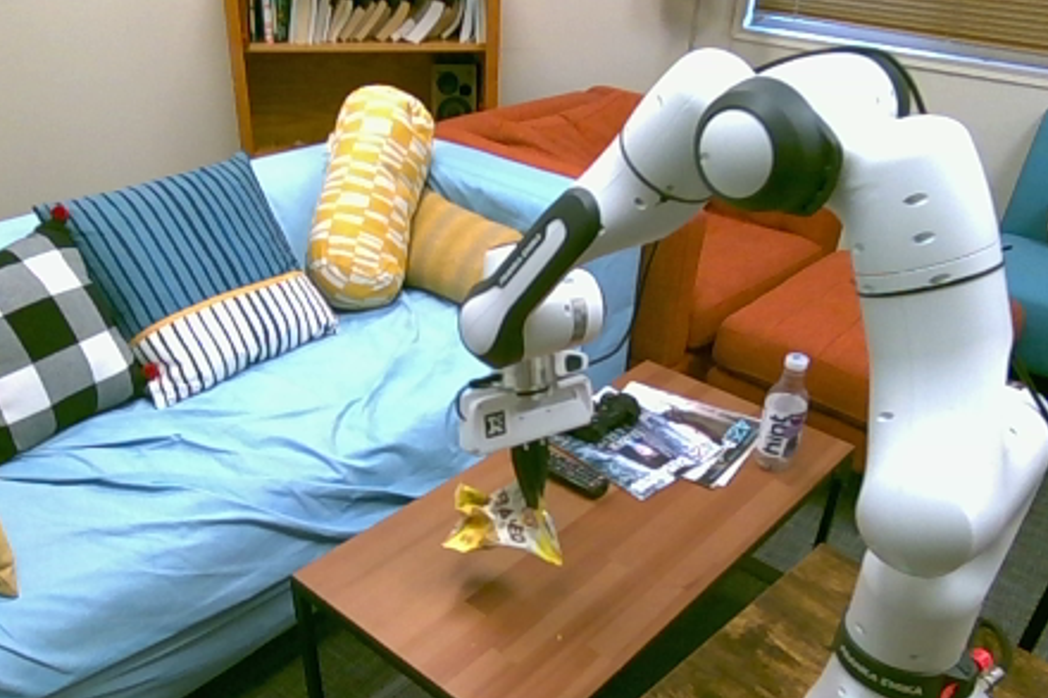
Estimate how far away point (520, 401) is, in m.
1.216
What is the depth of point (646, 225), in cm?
92.5
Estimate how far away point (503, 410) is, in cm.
120.8
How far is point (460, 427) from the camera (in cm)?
120.5
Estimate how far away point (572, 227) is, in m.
0.934
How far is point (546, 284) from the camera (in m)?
0.980
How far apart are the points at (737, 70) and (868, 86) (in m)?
0.117
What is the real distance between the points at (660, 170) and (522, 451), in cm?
45.9
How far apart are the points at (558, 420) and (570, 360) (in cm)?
8.2
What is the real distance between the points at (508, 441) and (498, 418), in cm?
3.5
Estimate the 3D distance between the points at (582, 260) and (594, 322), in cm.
15.6
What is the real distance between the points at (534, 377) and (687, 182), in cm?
36.8
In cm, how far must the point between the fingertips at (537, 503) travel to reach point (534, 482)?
3.8
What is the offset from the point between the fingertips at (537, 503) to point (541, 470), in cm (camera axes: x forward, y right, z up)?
-2.1, 0.5, 4.5
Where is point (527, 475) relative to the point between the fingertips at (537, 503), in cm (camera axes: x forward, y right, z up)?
-3.0, -1.4, 3.9
